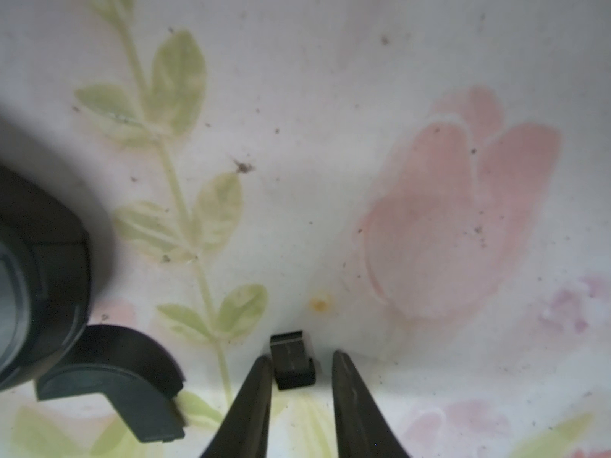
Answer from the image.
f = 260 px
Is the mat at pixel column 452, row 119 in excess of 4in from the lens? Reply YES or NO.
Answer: NO
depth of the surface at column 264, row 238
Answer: roughly 3.2in
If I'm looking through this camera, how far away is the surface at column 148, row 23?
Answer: roughly 2.4in
